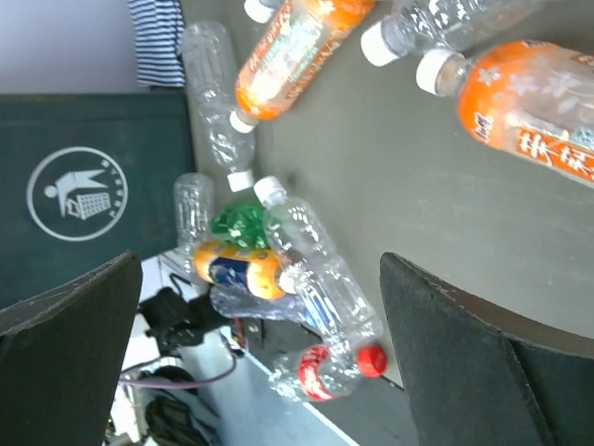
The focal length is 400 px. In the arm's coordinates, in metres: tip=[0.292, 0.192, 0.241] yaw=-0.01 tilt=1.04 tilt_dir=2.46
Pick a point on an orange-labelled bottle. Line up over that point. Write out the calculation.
Orange-labelled bottle: pixel (525, 94)
Spot straight below the gripper: (514, 179)
Offset right in the image ≈ 0.018 m
Offset up in the image ≈ 0.060 m
Image right, in the arm's axes = (cos(yaw), sin(yaw)) = (cos(-0.01), sin(-0.01)) = (1.000, -0.010)
Image up, in the arm's axes = (-sin(yaw), cos(yaw)) = (0.010, 1.000)
Move = offset right × image right + offset up × image up = 0.018 × (1.000, -0.010) + 0.060 × (0.010, 1.000) = (0.019, 0.060) m
New position = tip + move = (0.292, 0.192) + (0.019, 0.060) = (0.311, 0.252) m
Distance to move = √(0.019² + 0.060²) = 0.063 m
Lined up before moving (within 0.02 m)? 0.063 ≥ 0.02, so no
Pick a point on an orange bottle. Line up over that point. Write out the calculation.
Orange bottle: pixel (325, 6)
Spot straight below the gripper: (514, 179)
Offset right in the image ≈ -0.135 m
Offset up in the image ≈ 0.122 m
Image right, in the arm's axes = (cos(yaw), sin(yaw)) = (cos(-0.01), sin(-0.01)) = (1.000, -0.010)
Image up, in the arm's axes = (-sin(yaw), cos(yaw)) = (0.010, 1.000)
Move = offset right × image right + offset up × image up = -0.135 × (1.000, -0.010) + 0.122 × (0.010, 1.000) = (-0.134, 0.123) m
New position = tip + move = (0.292, 0.192) + (-0.134, 0.123) = (0.158, 0.315) m
Distance to move = √((-0.134)² + 0.123²) = 0.182 m
Lined up before moving (within 0.02 m)? 0.182 ≥ 0.02, so no
